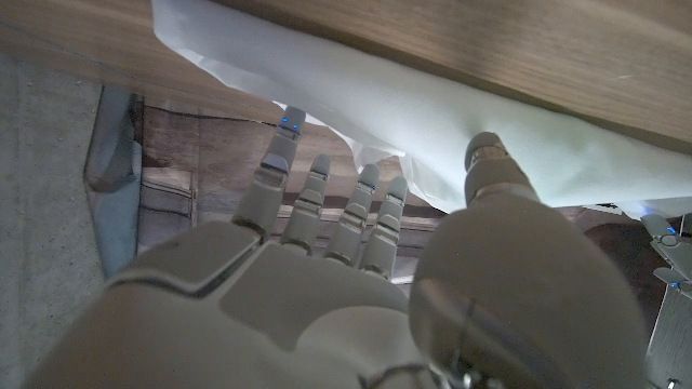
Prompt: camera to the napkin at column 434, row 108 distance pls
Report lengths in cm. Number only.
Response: 12.8

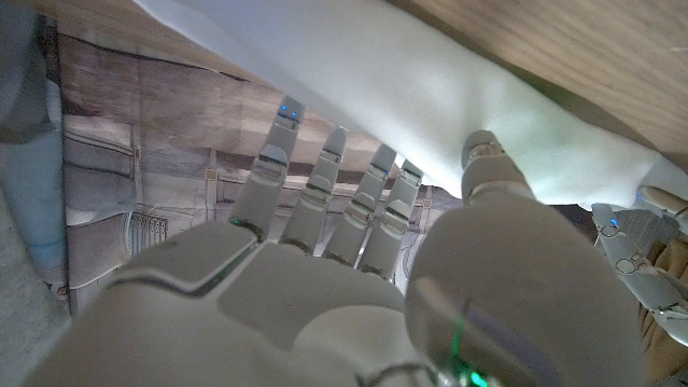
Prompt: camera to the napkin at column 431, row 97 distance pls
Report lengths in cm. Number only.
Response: 12.1

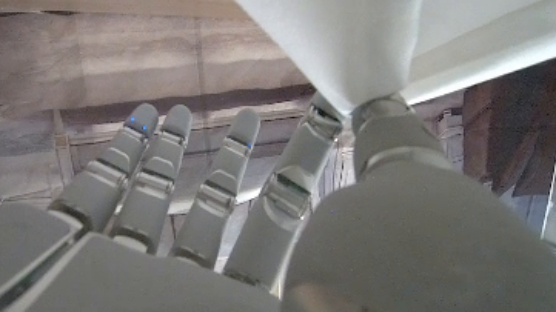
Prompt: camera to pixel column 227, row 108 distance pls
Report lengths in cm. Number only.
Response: 75.9

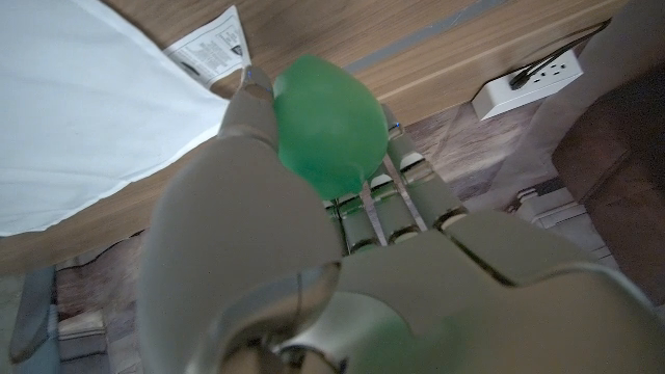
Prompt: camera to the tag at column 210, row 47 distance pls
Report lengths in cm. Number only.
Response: 18.9

